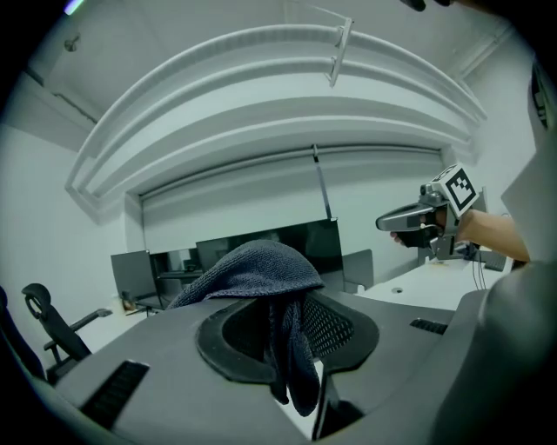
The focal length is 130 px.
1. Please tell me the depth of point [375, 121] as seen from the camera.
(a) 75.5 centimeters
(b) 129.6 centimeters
(a) 75.5 centimeters
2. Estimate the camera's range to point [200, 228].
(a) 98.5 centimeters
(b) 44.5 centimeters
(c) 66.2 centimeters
(a) 98.5 centimeters
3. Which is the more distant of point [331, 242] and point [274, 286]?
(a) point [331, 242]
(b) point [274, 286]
(a) point [331, 242]
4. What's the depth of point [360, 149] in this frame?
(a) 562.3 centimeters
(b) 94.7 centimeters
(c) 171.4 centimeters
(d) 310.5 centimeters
(b) 94.7 centimeters
